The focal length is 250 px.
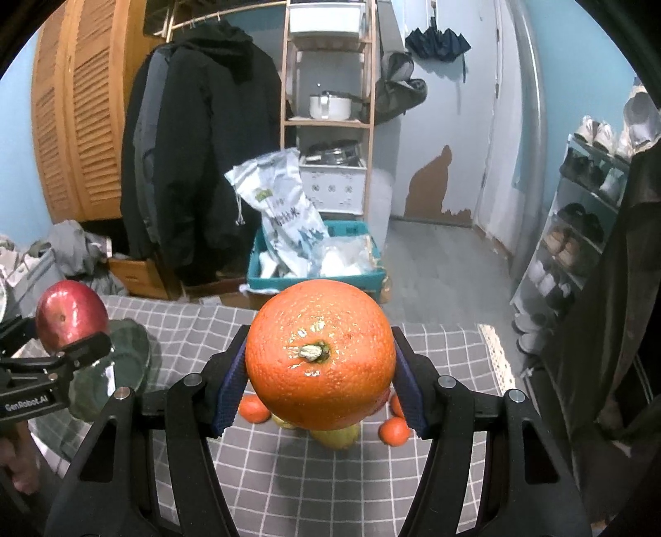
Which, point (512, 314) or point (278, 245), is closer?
point (278, 245)

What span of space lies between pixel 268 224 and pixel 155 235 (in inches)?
15.49

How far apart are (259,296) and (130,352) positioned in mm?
357

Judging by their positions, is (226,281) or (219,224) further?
(226,281)

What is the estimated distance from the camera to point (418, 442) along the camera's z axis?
29.5 centimetres

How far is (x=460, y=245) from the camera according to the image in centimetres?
149.6

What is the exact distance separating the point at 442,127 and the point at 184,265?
164.0cm

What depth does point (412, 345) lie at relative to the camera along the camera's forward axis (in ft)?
1.41

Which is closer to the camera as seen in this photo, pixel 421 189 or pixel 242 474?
pixel 242 474

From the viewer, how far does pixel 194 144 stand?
0.56 meters

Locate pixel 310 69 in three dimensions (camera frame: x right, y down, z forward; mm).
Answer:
(-39, -835, 835)

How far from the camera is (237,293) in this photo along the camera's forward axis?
86.2 centimetres

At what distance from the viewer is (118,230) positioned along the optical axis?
95.3cm

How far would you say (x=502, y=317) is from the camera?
38.60 inches

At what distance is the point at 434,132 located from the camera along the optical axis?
1365 millimetres

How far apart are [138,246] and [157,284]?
274 mm

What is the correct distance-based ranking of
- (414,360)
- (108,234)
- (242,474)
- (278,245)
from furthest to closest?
1. (108,234)
2. (278,245)
3. (242,474)
4. (414,360)

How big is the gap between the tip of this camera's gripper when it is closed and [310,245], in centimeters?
57.6

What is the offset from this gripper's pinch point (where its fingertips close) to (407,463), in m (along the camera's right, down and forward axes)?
(0.125, 0.244, 0.140)

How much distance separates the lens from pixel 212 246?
79.0 centimetres

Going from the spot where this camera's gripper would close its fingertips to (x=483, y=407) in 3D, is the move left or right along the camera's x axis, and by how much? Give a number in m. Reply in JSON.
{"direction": "right", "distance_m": 0.051}

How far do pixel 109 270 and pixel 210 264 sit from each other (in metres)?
0.54

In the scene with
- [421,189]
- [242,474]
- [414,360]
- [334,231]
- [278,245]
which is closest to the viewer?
[414,360]

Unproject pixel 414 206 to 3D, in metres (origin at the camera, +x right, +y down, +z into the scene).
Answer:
(0.672, -0.436, 1.693)

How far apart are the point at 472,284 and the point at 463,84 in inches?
50.50

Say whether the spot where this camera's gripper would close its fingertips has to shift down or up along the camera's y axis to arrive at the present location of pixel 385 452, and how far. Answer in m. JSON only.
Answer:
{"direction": "down", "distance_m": 0.231}

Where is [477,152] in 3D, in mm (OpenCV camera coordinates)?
(1099, -804, 1395)
